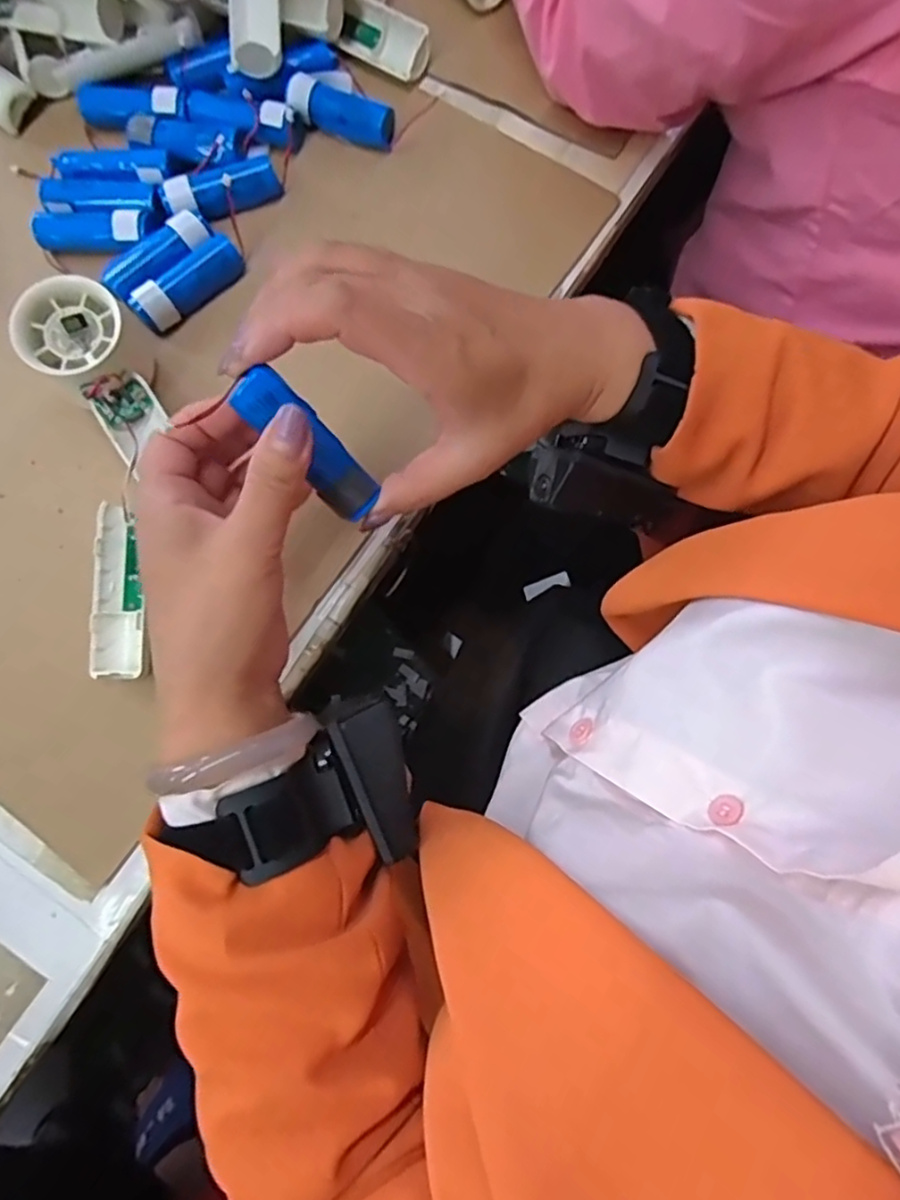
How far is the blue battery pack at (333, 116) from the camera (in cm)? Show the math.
Edge pixels: (285, 91), (394, 134)
Physical span ≈ 7.7 cm
Span in the image = √((394 − 285)² + (134 − 91)²) = 117 px
Focal length ≈ 650 px
Depth = focal length × physical span / span in the image = 650 × 7.7 / 117 = 42.8 cm
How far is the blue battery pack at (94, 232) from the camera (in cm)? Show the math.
Edge pixels: (30, 229), (159, 227)
Physical span ≈ 8.1 cm
Span in the image = √((159 − 30)² + (229 − 227)²) = 129 px
Depth = focal length × physical span / span in the image = 650 × 8.1 / 129 = 40.8 cm
